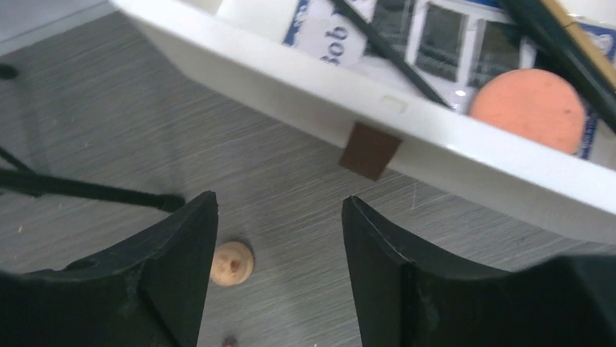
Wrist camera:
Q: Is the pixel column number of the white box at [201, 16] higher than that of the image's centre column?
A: No.
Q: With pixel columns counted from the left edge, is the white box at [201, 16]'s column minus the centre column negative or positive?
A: Negative.
